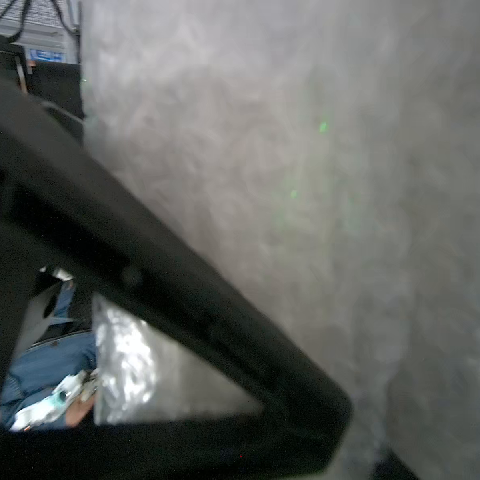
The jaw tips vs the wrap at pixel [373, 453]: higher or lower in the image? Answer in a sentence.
In the image, the jaw tips appear higher than the wrap at pixel [373, 453].

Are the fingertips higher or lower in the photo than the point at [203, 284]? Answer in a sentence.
In the photo, the fingertips appear lower than the point at [203, 284].

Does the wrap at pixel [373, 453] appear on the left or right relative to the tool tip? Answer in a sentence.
The side of the gripper that the wrap at pixel [373, 453] is on is the right.

